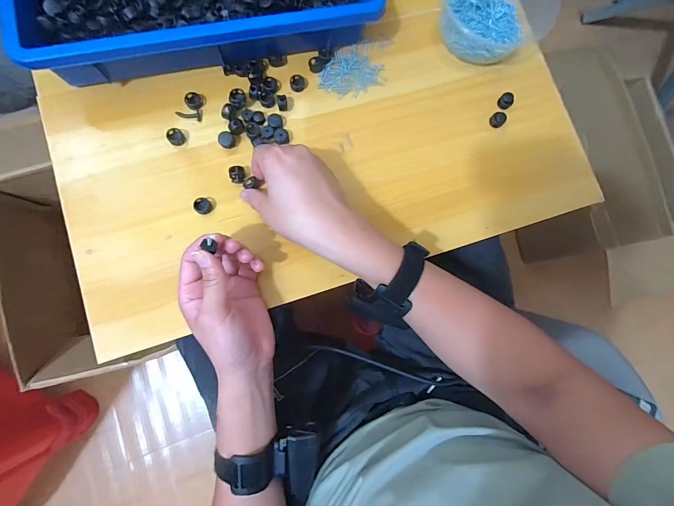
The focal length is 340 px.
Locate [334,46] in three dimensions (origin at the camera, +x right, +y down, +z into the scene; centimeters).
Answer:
(-0.3, -24.7, 40.3)

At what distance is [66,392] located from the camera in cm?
73.1

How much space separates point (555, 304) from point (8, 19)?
41.25 inches

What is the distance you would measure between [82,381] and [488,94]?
97.2cm

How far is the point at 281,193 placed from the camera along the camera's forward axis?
0.968 ft

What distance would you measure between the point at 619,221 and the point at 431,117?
493mm

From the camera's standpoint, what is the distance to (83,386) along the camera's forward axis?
2.502 feet

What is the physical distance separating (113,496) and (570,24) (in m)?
1.823

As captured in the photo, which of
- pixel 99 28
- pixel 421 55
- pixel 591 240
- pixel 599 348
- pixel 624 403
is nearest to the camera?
pixel 624 403

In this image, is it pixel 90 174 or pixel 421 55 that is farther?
pixel 421 55

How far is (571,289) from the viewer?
782 mm

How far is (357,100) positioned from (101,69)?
280mm

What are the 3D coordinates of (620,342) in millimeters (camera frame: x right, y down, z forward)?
(919, 291, 1091)

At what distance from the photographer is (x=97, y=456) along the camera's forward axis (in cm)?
77.3

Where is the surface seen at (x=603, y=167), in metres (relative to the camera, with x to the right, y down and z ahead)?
(0.522, -0.167, 0.660)

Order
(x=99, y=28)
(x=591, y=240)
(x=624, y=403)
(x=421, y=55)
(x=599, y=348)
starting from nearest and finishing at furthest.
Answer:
(x=624, y=403), (x=99, y=28), (x=421, y=55), (x=599, y=348), (x=591, y=240)

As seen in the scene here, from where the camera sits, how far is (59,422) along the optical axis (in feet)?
2.225

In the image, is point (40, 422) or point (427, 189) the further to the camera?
point (40, 422)

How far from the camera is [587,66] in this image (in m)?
0.678

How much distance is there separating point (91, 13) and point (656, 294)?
1.324m

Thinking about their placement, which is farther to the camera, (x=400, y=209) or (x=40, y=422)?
(x=40, y=422)

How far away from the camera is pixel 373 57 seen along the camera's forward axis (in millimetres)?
414

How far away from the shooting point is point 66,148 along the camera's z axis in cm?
35.8
